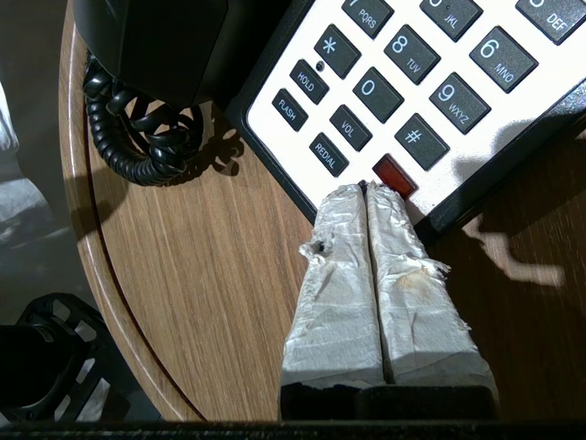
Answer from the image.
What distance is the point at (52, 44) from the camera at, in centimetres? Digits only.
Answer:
40.3
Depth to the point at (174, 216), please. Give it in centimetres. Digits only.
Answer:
22.2
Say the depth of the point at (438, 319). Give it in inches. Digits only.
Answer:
3.0
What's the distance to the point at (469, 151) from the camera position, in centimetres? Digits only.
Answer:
10.6
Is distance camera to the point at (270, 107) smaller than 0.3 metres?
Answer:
Yep
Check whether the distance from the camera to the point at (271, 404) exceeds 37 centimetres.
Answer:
Nope
